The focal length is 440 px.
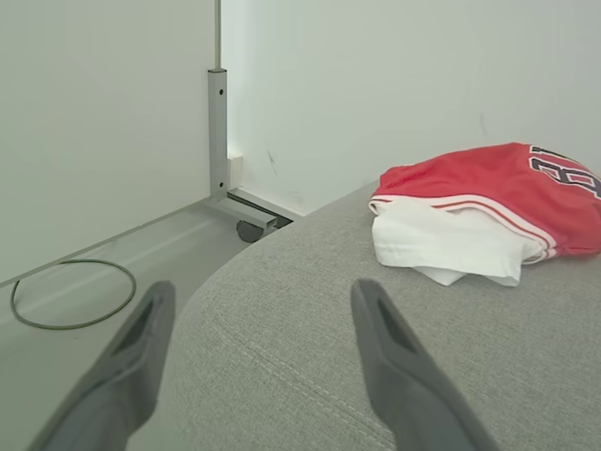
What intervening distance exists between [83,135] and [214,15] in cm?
38.3

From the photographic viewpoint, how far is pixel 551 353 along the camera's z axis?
28.6 cm

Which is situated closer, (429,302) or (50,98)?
(429,302)

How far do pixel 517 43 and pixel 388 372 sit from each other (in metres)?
0.783

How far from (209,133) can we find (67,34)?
38.0cm

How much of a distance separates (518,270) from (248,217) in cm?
77.3

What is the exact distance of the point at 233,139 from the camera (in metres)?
1.137

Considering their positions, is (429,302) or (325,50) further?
(325,50)

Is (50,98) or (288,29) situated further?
(288,29)

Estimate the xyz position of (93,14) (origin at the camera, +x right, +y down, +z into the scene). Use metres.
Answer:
(-0.340, -0.346, 0.726)

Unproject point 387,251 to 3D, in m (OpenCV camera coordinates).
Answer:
(0.069, 0.021, 0.359)

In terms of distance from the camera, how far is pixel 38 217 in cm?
73.3

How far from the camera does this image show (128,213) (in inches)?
35.05

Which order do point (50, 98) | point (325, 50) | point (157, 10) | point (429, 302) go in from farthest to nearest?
1. point (325, 50)
2. point (157, 10)
3. point (50, 98)
4. point (429, 302)

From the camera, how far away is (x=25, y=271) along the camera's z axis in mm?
736

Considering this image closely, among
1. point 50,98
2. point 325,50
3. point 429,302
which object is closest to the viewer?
point 429,302

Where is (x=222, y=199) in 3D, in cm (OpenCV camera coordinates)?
(-19.7, -6.4, 110.1)

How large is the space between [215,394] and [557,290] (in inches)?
10.52

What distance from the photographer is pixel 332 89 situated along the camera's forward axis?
3.065ft

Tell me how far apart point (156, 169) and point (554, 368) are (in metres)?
0.821

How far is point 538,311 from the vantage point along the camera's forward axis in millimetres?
319

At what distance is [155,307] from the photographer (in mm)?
94

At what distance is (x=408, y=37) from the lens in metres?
0.821
